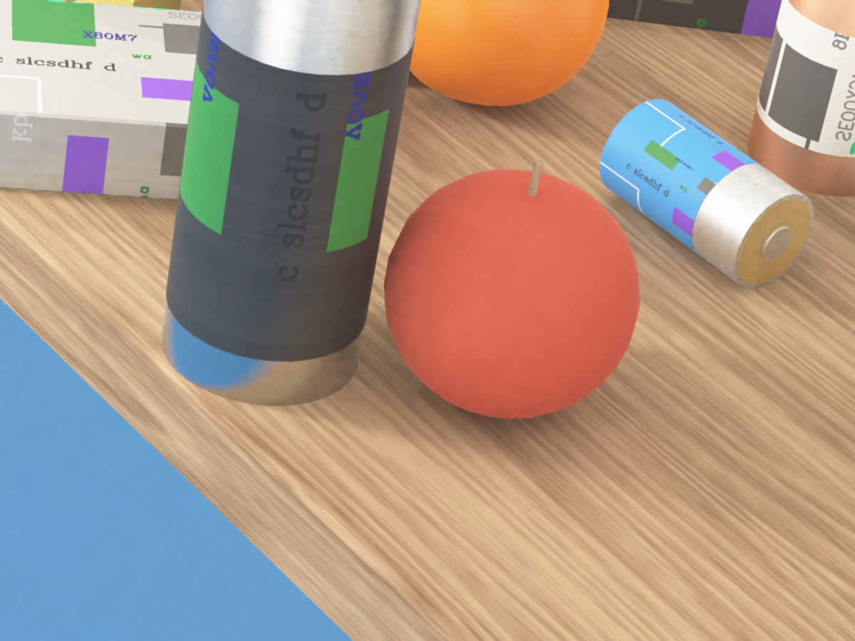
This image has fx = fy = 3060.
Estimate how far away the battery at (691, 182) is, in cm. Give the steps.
Actual size ≈ 6.8 cm
Endpoints: (615, 128), (796, 257)
Apparent size = √((796 - 615)² + (257 - 128)²) = 222 px
Distance = focal length · actual size / apparent size = 3060 · 6.8 / 222 = 93.7 cm
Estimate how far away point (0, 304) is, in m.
2.214
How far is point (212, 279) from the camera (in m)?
0.820
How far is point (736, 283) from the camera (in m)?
0.927
